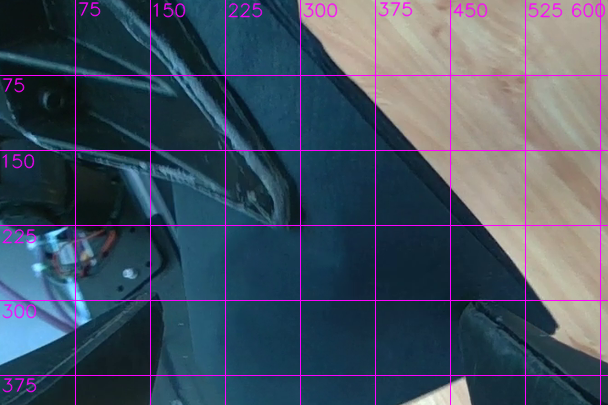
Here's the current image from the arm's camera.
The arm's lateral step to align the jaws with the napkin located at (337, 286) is 8 millimetres right.
